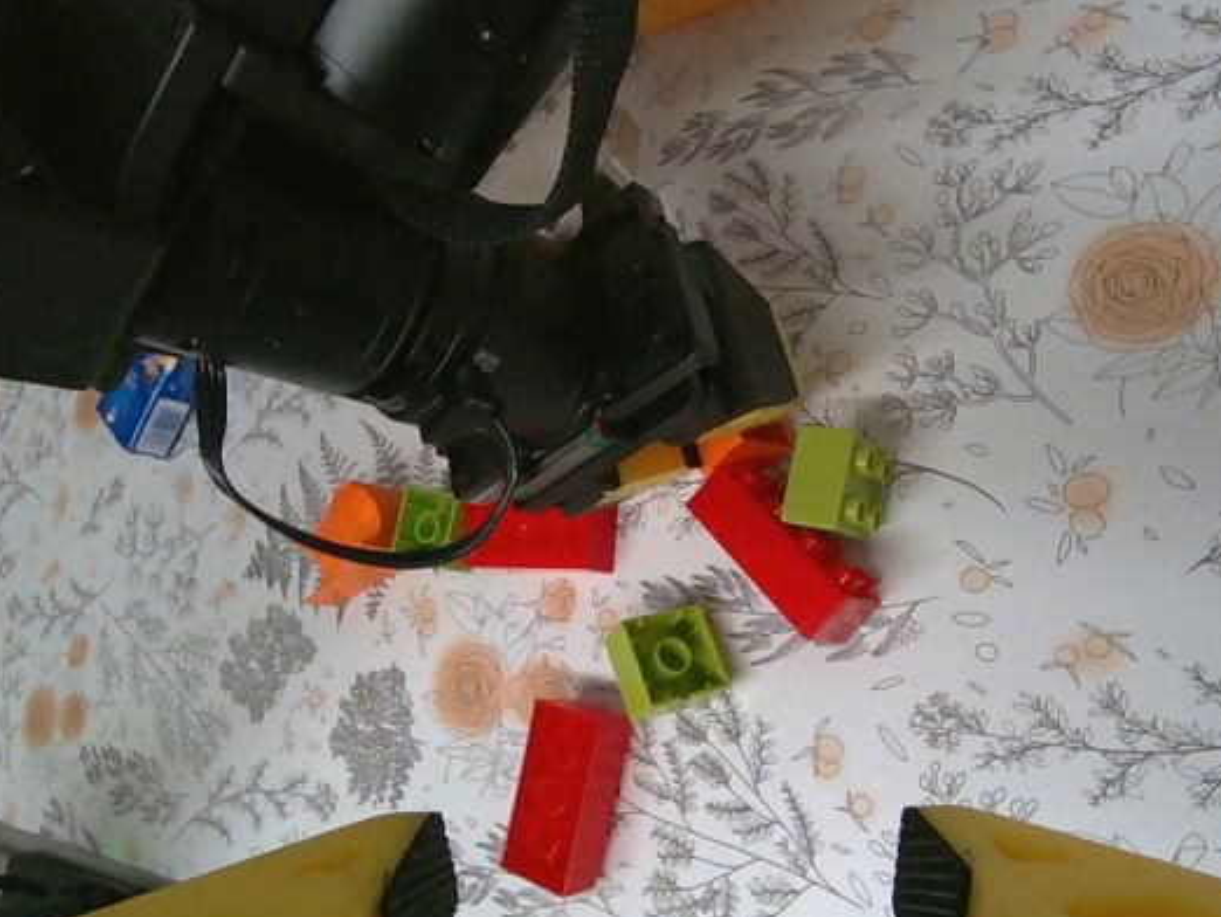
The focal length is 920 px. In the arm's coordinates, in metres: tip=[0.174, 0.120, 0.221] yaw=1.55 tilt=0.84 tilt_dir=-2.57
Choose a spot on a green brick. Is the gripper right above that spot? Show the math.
Green brick: at (836, 480)
Going straight down, the gripper lands at: (1046, 752)
Offset right in the image ≈ -0.048 m
Offset up in the image ≈ 0.083 m
Image right, in the arm's axes = (cos(yaw), sin(yaw)) = (cos(1.55), sin(1.55)) = (0.021, 1.000)
Image up, in the arm's axes = (-sin(yaw), cos(yaw)) = (-1.000, 0.021)
Move = offset right · image right + offset up · image up = -0.048 · (0.021, 1.000) + 0.083 · (-1.000, 0.021) = (-0.084, -0.046) m
Target = tip + move = (0.174, 0.120) + (-0.084, -0.046) = (0.090, 0.074) m
Distance to move = √((-0.084)² + (-0.046)²) = 0.096 m
Lined up (within 0.02 m)? 0.096 ≥ 0.02, so no
